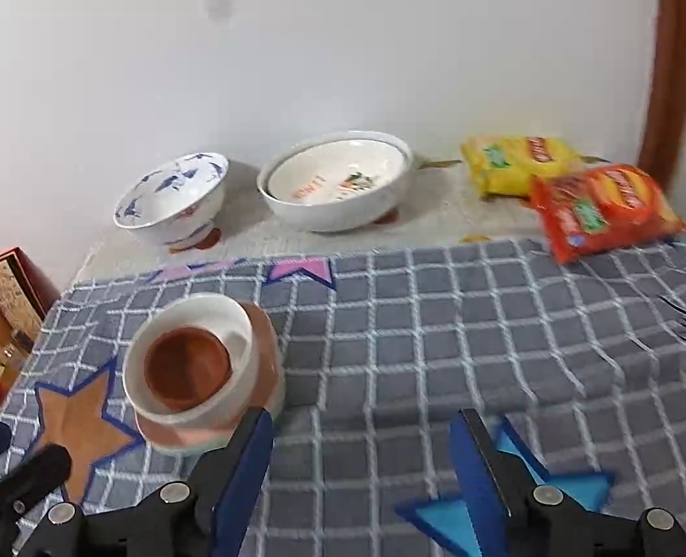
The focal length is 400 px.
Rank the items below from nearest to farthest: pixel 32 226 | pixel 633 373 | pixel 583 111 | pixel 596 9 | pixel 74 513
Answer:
pixel 74 513 < pixel 633 373 < pixel 596 9 < pixel 583 111 < pixel 32 226

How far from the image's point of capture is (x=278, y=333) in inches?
15.50

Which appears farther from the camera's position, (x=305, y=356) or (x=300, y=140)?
(x=300, y=140)

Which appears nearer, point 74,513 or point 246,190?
point 74,513

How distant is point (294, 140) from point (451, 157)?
0.794 feet

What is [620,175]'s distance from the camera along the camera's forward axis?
38.8 cm

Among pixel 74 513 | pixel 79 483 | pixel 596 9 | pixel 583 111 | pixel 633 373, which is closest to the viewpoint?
pixel 74 513

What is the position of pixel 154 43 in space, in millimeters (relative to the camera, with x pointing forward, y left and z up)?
(460, 273, 345)

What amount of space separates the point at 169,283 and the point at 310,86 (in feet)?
1.08

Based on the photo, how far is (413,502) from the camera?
0.828 ft

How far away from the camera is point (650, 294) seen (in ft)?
1.11

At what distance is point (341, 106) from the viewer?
545mm

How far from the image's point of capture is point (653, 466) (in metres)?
0.22

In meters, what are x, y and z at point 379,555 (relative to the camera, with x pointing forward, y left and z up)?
(0.228, -0.023, -0.190)

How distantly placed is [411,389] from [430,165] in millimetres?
381

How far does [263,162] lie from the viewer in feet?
1.98

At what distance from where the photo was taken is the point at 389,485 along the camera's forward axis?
266 mm

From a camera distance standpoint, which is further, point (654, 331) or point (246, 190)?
point (246, 190)

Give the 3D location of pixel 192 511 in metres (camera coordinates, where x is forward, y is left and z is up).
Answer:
(0.069, 0.032, -0.048)

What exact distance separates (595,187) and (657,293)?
5.50 inches

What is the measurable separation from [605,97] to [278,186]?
530mm

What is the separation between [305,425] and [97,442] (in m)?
0.23

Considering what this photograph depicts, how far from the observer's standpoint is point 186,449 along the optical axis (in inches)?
11.29
